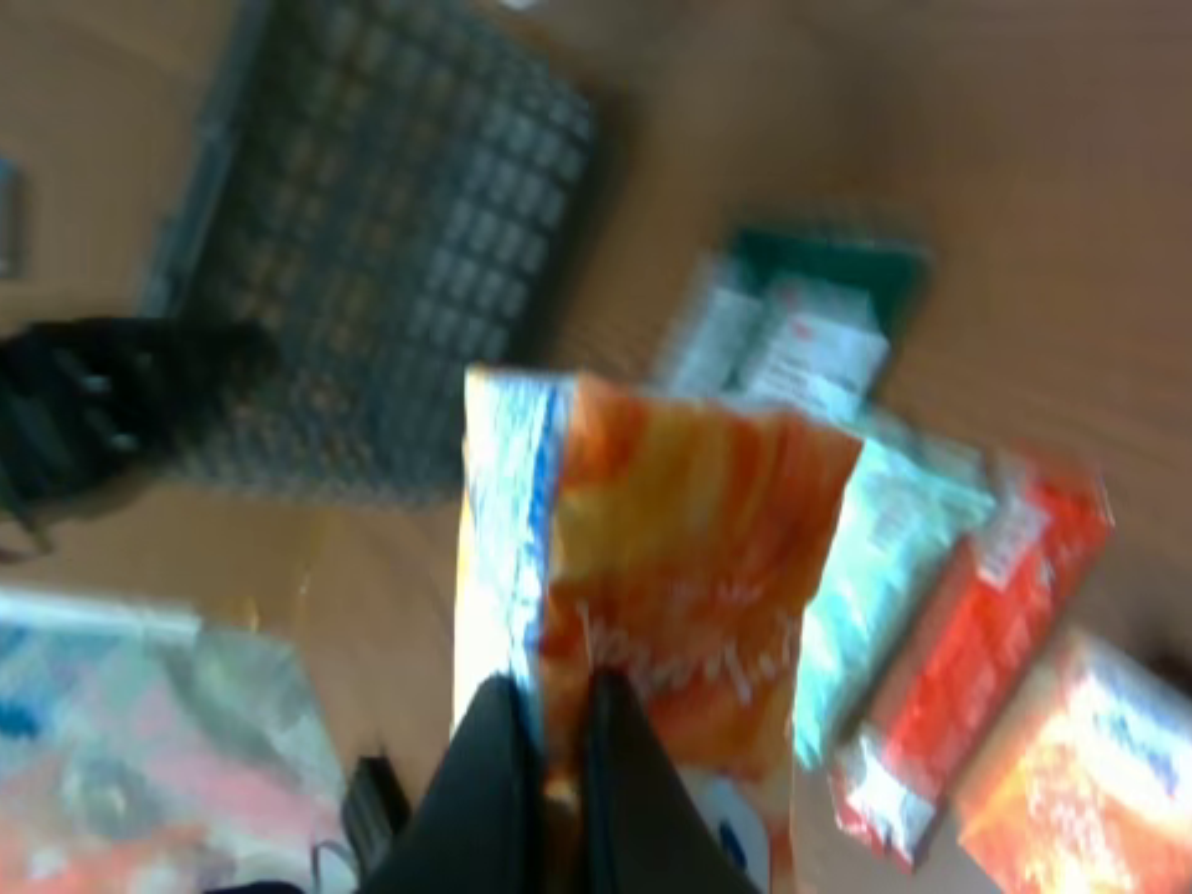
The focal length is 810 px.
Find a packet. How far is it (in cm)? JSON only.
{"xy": [1014, 569], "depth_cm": 29.1}
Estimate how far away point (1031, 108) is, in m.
0.34
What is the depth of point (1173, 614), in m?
0.26
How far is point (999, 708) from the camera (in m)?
0.29
